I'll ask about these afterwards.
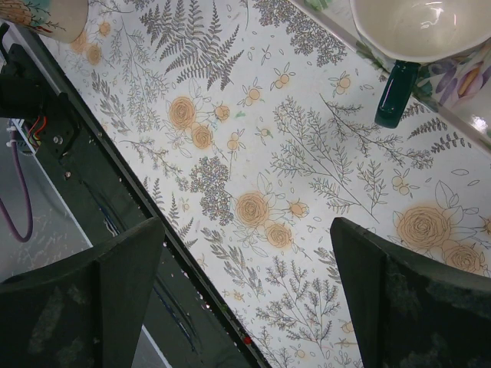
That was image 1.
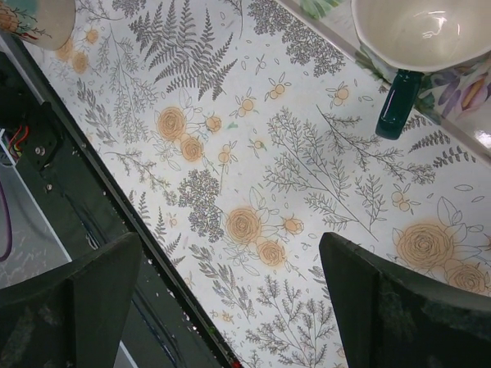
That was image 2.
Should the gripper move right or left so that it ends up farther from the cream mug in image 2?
left

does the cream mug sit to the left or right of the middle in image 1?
right

